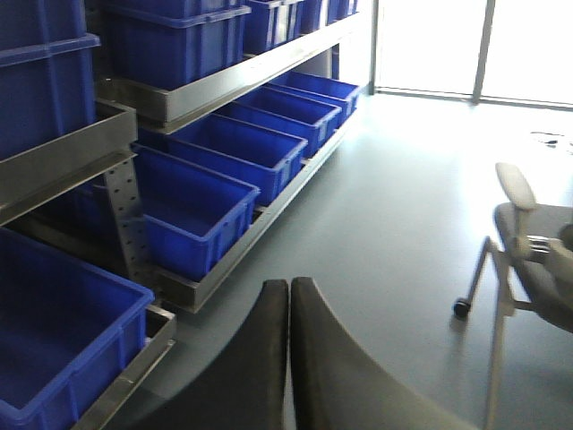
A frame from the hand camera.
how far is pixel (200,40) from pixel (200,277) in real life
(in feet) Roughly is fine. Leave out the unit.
2
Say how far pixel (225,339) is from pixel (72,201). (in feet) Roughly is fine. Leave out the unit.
2
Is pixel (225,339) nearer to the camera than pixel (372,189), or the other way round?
pixel (225,339)
